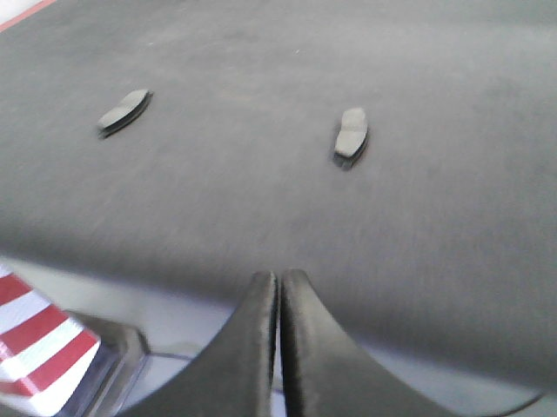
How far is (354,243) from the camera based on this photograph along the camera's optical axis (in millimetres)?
409

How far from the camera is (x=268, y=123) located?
1.845 feet

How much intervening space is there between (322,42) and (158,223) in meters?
0.44

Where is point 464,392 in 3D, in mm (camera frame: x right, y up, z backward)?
(148, -158, -348)

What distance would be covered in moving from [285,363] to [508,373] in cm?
29.8

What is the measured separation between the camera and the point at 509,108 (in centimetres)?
54.3

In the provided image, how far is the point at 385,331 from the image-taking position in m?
0.35

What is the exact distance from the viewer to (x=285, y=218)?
1.440ft

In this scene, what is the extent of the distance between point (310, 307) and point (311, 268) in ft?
0.99

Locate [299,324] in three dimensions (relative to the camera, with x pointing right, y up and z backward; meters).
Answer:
(0.004, -0.026, -0.087)

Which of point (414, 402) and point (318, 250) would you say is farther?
point (318, 250)

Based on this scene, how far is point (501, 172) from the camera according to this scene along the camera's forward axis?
0.46m

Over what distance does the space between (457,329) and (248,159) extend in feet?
0.94

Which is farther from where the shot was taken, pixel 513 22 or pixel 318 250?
pixel 513 22

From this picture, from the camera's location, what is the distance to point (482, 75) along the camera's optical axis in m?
0.60

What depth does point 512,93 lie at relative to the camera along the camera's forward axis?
56.6cm

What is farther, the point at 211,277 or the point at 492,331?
the point at 211,277

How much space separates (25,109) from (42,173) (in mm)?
177

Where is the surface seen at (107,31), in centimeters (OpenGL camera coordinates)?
(-33.2, 31.6, -83.7)

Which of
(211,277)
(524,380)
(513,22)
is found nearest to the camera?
(524,380)

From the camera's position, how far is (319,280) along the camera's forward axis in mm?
384

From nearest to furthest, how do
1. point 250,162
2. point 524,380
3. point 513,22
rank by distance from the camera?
point 524,380, point 250,162, point 513,22

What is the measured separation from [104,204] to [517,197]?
433mm
